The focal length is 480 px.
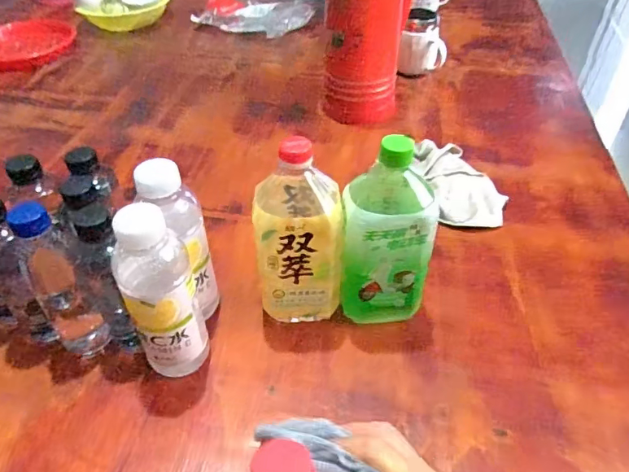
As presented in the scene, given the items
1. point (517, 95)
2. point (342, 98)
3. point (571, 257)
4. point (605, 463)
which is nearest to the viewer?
point (605, 463)

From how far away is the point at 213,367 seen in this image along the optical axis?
0.51 m

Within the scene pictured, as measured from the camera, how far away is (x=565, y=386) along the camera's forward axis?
49.4 centimetres

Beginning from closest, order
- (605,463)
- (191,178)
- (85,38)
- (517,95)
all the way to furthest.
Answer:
1. (605,463)
2. (191,178)
3. (517,95)
4. (85,38)

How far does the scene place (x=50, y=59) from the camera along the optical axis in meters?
1.14

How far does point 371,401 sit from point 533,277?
0.26m

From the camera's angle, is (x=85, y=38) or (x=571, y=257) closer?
(x=571, y=257)

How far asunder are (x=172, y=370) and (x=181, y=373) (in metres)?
0.01

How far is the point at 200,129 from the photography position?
33.87 inches

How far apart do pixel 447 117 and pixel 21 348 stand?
2.488 feet

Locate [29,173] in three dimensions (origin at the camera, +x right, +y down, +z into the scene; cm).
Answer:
(-29.7, -6.5, 49.4)

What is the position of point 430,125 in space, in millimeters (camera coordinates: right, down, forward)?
(207, -197, 871)

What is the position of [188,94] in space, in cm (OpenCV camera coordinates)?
(-25.8, -28.9, 98.0)

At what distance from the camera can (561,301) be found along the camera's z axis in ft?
1.84

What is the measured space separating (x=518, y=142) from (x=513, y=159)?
49mm

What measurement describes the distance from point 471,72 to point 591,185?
1.297ft

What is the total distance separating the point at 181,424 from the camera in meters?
0.46

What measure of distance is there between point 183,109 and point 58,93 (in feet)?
1.03

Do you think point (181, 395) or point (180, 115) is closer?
point (181, 395)

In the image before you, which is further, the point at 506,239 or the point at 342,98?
the point at 342,98

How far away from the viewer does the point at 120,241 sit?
396mm

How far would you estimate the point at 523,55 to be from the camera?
1.07 m

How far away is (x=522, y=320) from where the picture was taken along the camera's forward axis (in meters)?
0.55
